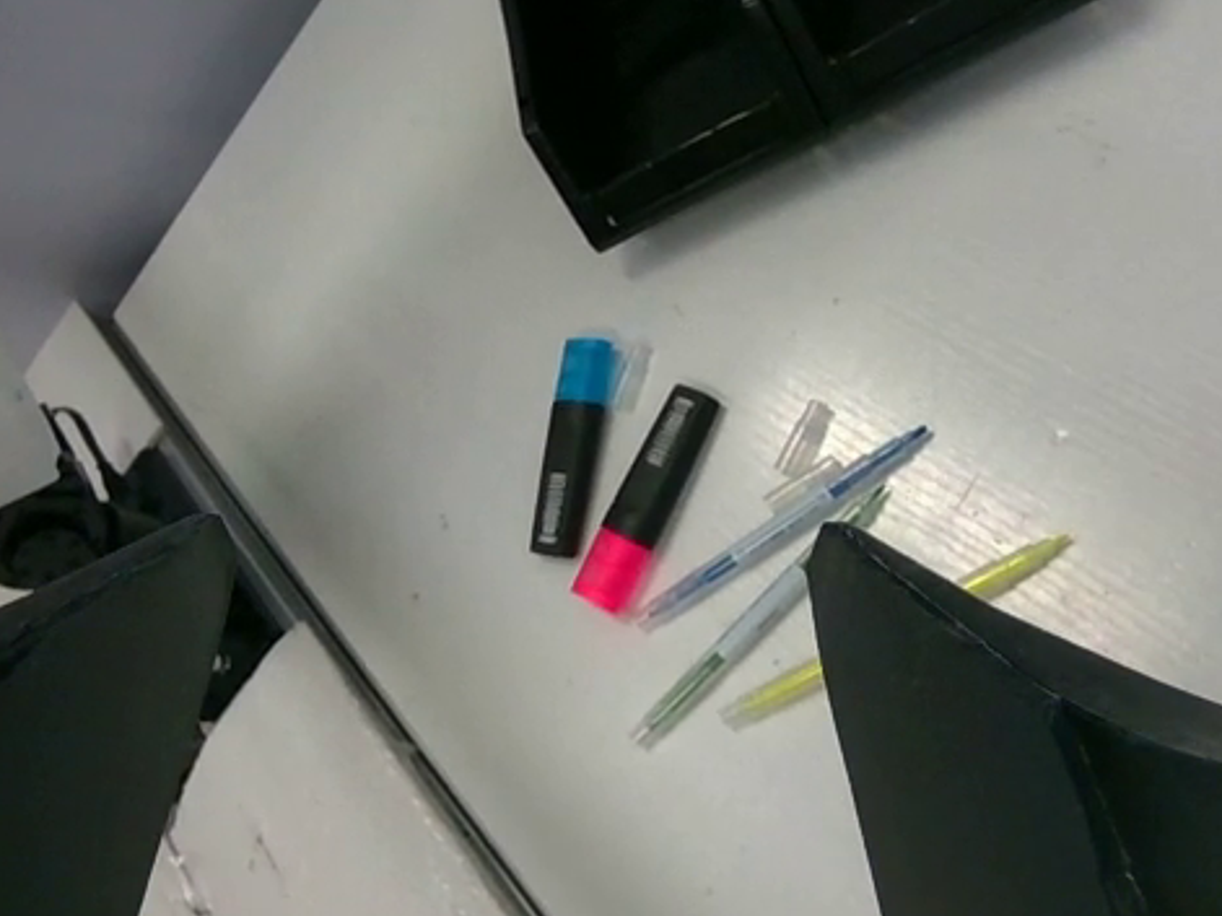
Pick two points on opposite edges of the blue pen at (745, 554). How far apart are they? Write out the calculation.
True size ≈ 14.4 cm
Endpoints: (641, 624), (931, 431)
Size in pixels = √((931 - 641)² + (624 - 431)²) = 348 px
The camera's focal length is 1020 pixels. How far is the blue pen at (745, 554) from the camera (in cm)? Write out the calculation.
Depth = focal length · true size / size in pixels = 1020 · 14.4 / 348 = 42.2 cm
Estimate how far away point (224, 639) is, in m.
0.57
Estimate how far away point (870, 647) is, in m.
0.12
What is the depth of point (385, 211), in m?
0.63
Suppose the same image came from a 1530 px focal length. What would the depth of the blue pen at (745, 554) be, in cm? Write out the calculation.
Depth = focal length · true size / size in pixels = 1530 · 14.4 / 348 = 63.3 cm
